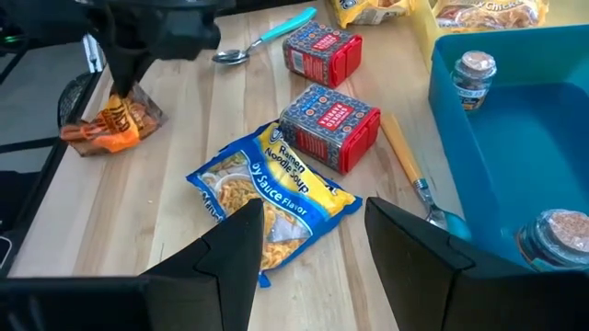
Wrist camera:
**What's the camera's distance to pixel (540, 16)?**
About 355 millimeters from the camera.

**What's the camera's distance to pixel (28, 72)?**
About 2134 millimeters from the camera.

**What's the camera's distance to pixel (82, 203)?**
About 324 millimeters from the camera.

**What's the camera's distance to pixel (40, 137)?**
About 1686 millimeters from the camera.

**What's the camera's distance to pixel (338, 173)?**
About 309 millimeters from the camera.

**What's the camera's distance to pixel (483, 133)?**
About 317 millimeters from the camera.

